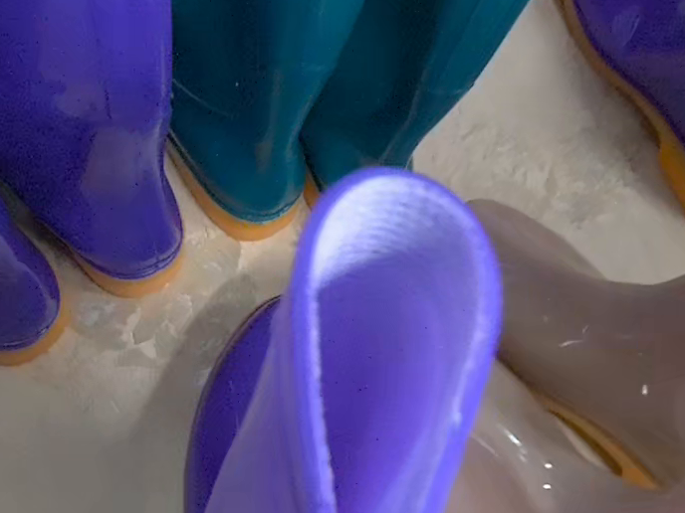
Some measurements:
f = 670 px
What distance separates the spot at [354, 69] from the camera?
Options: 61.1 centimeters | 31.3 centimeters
31.3 centimeters

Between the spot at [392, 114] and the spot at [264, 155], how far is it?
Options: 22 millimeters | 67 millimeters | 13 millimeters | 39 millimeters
67 millimeters

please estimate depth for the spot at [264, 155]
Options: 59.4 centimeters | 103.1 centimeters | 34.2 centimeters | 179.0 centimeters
34.2 centimeters

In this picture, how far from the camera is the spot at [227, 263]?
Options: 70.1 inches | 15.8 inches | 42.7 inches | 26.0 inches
15.8 inches

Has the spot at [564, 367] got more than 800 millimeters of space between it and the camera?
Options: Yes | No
No

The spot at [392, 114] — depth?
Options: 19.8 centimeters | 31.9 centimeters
31.9 centimeters

